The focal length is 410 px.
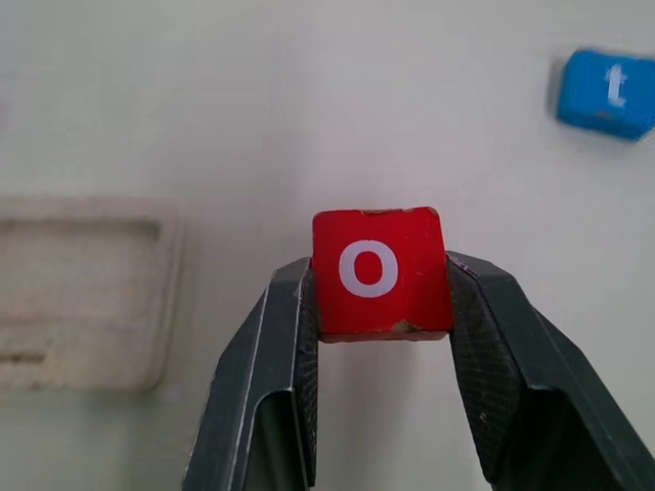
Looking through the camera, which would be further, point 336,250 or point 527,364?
point 336,250

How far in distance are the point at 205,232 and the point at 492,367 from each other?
9.8cm

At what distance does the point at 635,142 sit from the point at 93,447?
209 mm

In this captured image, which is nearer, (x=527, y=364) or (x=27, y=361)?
(x=527, y=364)

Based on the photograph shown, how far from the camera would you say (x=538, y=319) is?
0.067 metres

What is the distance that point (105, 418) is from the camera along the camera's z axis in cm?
11.1

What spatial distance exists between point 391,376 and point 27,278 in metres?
0.113

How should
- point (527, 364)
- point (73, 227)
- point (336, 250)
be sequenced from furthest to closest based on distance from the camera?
1. point (73, 227)
2. point (336, 250)
3. point (527, 364)

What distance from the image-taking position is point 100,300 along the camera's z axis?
0.120m

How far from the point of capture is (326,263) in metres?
0.098

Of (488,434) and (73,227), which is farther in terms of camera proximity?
(73,227)

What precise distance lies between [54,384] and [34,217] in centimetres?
5.5

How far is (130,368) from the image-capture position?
11.3 centimetres

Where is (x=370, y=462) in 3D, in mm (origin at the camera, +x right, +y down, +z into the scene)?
(11, 52, 95)

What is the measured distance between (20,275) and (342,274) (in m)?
0.102

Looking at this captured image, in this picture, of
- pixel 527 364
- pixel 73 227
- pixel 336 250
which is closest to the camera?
pixel 527 364

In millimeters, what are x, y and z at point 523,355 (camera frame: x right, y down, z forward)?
(31, 17, 62)

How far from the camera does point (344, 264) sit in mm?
97

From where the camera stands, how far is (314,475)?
7.3 centimetres

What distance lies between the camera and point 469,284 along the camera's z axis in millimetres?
80

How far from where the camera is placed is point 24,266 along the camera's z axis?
0.407ft

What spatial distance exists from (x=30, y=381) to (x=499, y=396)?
0.120m

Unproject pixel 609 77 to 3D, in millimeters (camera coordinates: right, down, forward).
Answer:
(109, -64, 152)
